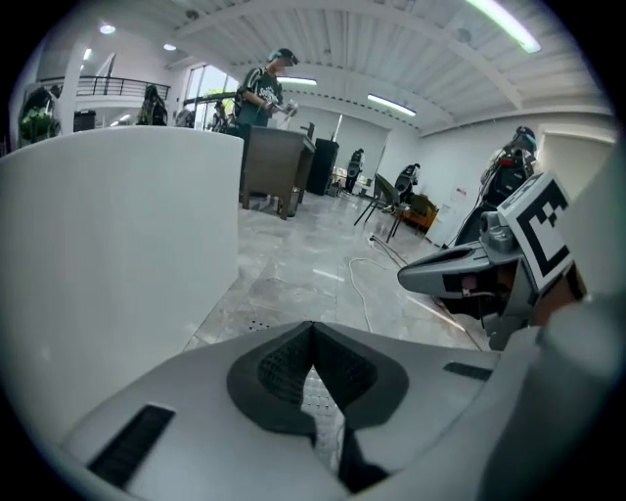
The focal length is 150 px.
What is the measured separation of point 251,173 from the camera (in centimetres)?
115.8

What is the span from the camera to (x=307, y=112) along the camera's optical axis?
131.12 inches

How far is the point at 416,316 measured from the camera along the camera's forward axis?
710 mm

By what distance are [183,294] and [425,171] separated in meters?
4.65

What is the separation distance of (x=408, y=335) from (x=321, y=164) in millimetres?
2778

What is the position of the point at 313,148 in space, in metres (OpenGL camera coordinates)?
(0.029, 1.139, -1.462)

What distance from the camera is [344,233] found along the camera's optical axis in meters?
1.43

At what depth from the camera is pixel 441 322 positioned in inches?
27.58

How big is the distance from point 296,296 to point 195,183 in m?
0.57

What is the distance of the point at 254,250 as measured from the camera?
866 mm

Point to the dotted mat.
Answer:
(323, 402)

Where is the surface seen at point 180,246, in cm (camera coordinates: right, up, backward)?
(-30.5, 1.0, -28.2)

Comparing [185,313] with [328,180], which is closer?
[185,313]

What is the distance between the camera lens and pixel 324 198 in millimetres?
2595

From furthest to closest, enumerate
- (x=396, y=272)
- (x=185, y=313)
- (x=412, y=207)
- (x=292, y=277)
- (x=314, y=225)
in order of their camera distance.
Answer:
1. (x=412, y=207)
2. (x=314, y=225)
3. (x=396, y=272)
4. (x=292, y=277)
5. (x=185, y=313)

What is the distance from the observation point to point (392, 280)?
0.96 m

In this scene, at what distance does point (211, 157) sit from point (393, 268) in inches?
50.21

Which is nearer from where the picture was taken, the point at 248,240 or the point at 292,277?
the point at 292,277
